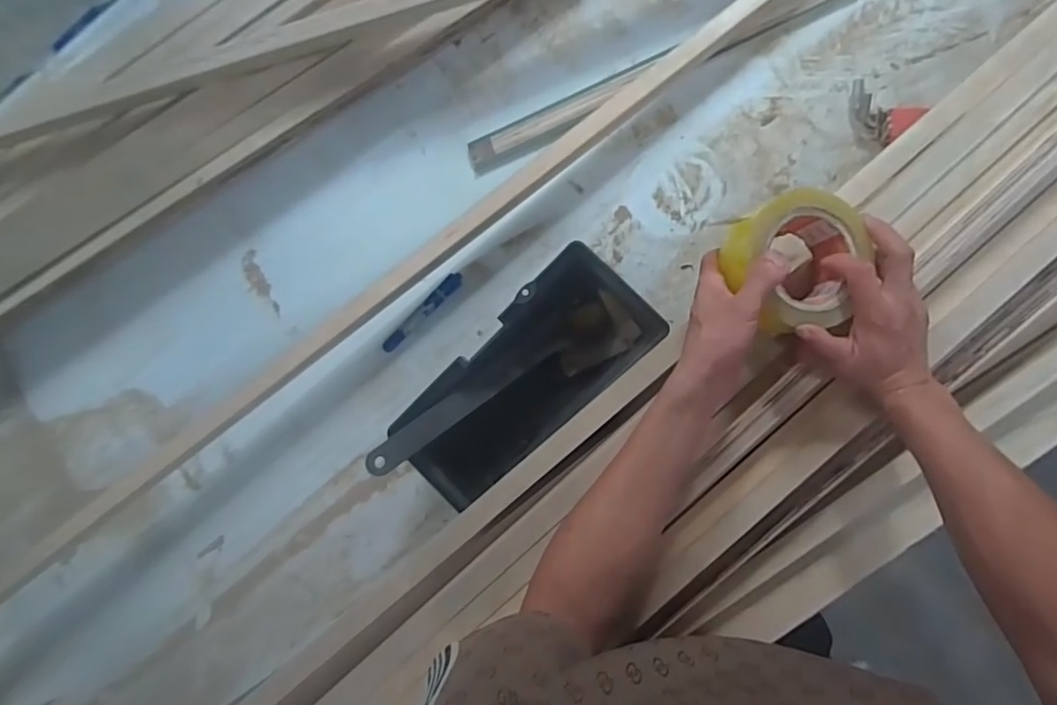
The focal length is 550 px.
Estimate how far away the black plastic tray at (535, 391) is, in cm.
64.0
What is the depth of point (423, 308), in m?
0.72
